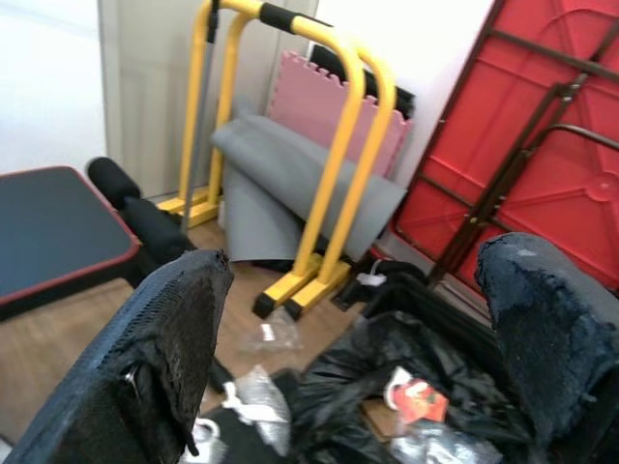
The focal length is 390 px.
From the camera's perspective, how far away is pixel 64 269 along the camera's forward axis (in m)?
0.505

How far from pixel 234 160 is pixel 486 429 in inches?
36.03

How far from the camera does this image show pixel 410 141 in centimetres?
121.8

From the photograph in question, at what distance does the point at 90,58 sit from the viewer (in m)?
0.945

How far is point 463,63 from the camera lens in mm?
998

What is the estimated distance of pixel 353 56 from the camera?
2.859 feet

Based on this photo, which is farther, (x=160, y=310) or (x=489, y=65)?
(x=489, y=65)

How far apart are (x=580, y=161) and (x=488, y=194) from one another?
0.203 m

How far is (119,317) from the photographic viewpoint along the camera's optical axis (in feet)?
0.231

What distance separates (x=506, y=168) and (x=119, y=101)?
1008 millimetres

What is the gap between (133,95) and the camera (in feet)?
3.727

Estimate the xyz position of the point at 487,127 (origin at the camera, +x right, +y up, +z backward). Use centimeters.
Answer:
(45.1, 25.6, -100.8)

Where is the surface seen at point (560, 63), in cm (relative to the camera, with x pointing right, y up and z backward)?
(55.1, 36.3, -87.4)

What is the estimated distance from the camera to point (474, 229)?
1.060 meters

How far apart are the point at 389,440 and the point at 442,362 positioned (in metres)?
0.209

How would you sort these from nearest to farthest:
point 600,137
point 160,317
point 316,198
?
point 160,317, point 600,137, point 316,198

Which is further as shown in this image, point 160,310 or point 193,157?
point 193,157

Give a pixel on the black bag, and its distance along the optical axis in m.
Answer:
(387, 358), 0.905 m
